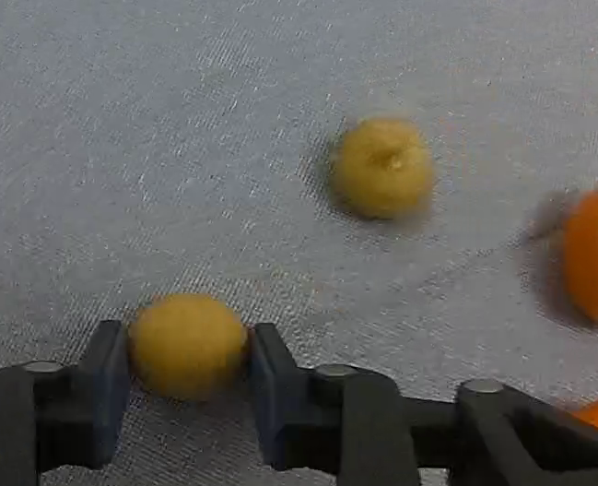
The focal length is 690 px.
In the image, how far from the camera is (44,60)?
0.190 metres

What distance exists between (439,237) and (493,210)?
0.019 meters

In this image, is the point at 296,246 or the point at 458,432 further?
the point at 296,246

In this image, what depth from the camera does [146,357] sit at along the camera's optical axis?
5.48 inches

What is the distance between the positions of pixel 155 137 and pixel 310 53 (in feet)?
0.177

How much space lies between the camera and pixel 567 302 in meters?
0.180

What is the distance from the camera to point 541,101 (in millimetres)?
203

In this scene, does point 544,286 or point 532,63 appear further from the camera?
point 532,63

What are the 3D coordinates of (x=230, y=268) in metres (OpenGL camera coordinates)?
(-0.017, -0.007, -0.173)

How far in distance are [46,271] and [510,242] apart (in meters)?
0.125

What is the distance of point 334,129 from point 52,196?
0.263 feet

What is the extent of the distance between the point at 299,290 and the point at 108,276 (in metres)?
0.048

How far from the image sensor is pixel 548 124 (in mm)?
201

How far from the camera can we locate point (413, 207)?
18.2 centimetres

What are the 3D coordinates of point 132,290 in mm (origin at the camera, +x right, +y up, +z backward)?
(-41, -12, -168)

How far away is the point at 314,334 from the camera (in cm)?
17.0

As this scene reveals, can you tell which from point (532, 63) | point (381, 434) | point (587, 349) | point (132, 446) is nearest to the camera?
point (381, 434)

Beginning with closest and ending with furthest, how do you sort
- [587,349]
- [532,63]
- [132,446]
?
[132,446], [587,349], [532,63]

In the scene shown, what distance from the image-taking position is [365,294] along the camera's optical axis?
0.175 metres

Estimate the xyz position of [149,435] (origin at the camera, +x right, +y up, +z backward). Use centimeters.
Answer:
(-3.4, -4.6, -15.6)

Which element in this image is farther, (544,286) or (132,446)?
(544,286)

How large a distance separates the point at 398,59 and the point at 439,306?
77mm

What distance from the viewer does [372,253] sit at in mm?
180
